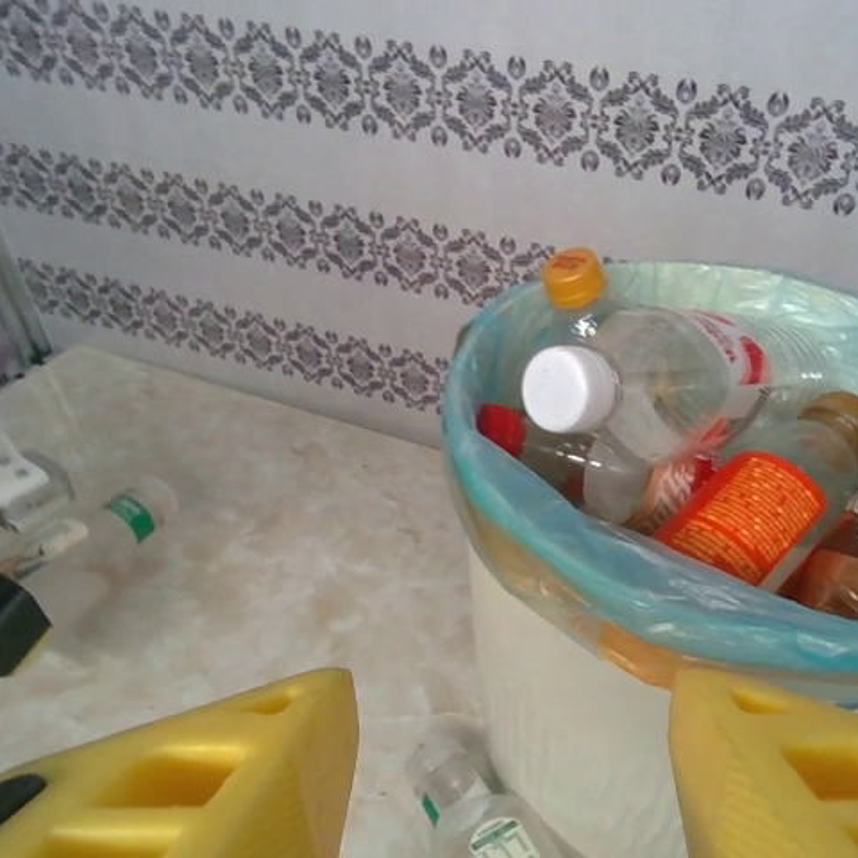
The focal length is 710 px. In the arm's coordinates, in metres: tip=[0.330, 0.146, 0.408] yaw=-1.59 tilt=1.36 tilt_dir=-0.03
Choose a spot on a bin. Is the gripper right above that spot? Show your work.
Bin: pixel (567, 708)
Spot straight below the gripper: below the picture
Gap right in the picture ≈ 0.031 m
Gap up in the picture ≈ 0.115 m
Picture right, in the arm's axes = (cos(yaw), sin(yaw)) = (cos(-1.59), sin(-1.59)) = (-0.019, -1.000)
Picture up, in the arm's axes = (-sin(yaw), cos(yaw)) = (1.000, -0.019)
Move = gap right × picture right + gap up × picture up = 0.031 × (-0.019, -1.000) + 0.115 × (1.000, -0.019) = (0.114, -0.033) m
New position = tip + move = (0.330, 0.146) + (0.114, -0.033) = (0.444, 0.113) m
Length of the move = √(0.114² + (-0.033)²) = 0.119 m
Lined up (within 0.02 m)? 0.119 ≥ 0.02, so no
